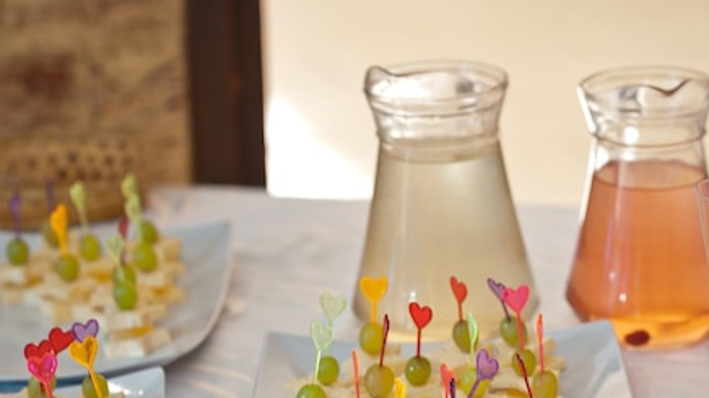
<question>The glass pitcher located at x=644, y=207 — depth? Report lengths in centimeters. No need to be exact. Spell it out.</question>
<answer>one hundred sixty-seven centimetres</answer>
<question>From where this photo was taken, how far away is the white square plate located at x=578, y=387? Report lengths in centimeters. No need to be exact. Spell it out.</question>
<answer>one hundred sixty centimetres</answer>
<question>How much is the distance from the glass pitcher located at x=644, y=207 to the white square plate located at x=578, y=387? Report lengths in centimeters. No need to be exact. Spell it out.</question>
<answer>fifteen centimetres</answer>
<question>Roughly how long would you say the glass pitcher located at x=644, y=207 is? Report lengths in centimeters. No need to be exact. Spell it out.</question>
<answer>twenty centimetres</answer>
